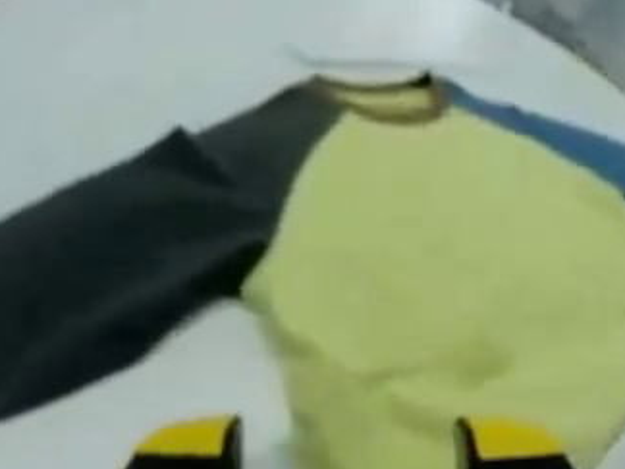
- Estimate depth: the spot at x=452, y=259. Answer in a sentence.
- That's 216 mm.
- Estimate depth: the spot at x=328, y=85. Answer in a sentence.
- That's 337 mm.
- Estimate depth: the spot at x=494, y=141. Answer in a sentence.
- That's 324 mm.
